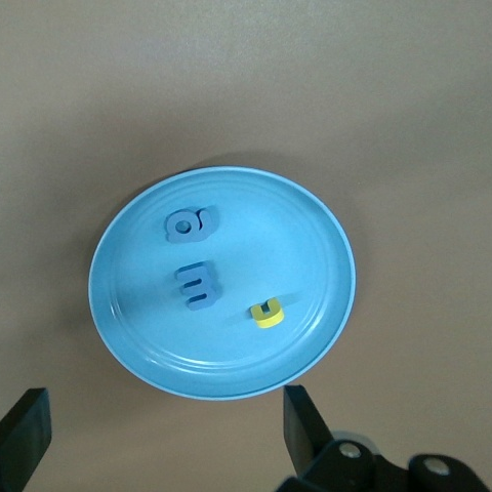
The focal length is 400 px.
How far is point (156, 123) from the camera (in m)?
0.270
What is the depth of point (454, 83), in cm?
26.2
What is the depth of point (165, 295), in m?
0.318
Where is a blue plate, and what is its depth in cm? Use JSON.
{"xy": [315, 267], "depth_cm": 30.8}
